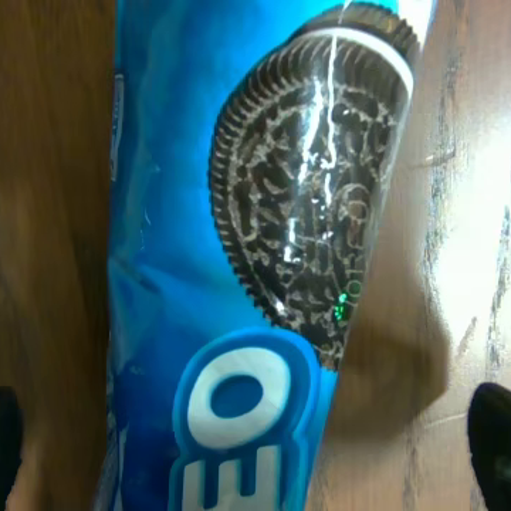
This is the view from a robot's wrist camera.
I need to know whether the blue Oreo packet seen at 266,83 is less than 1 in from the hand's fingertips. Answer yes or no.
No

